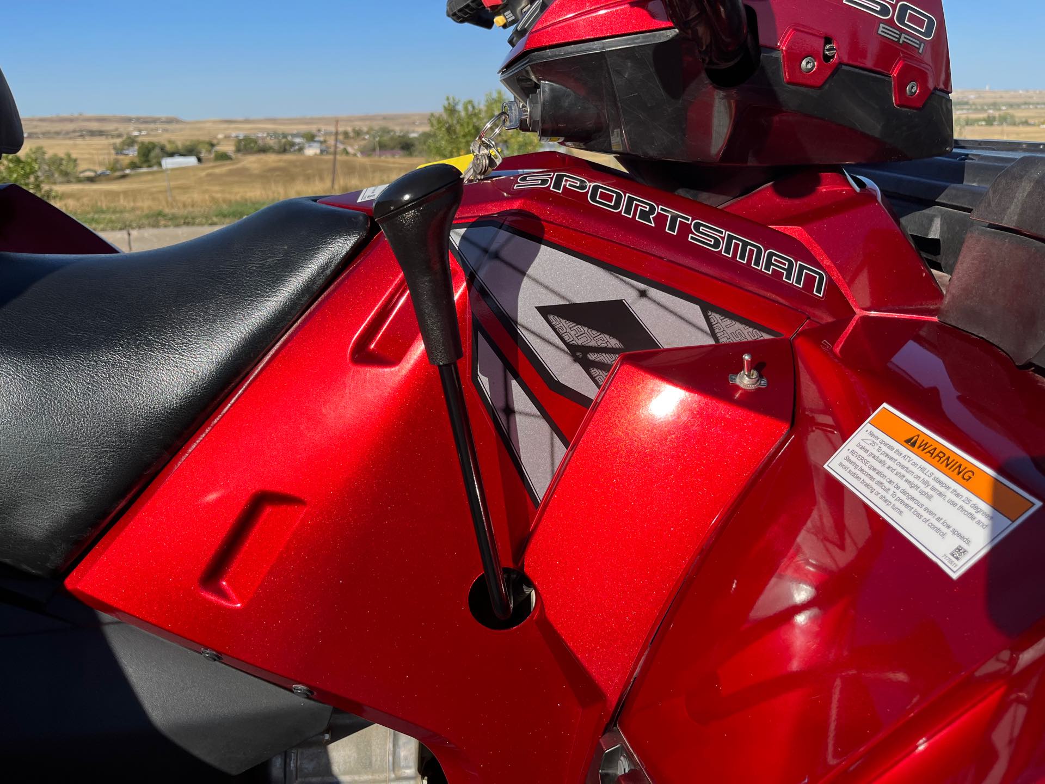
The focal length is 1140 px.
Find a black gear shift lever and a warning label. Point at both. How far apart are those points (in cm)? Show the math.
Black gear shift lever: pixel (437, 320), depth: about 63.0 cm
Warning label: pixel (929, 489), depth: about 60.6 cm
Difference in the image plane: about 27.8 cm
Depth difference = 63.0 - 60.6 = 2.4 cm
Distance = sqrt(difference in the image plane^2 + depth difference^2) = sqrt(27.8^2 + 2.4^2) = 27.9 cm
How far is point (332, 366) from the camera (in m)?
0.69
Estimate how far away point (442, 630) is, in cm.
69.2
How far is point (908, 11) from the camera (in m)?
0.73
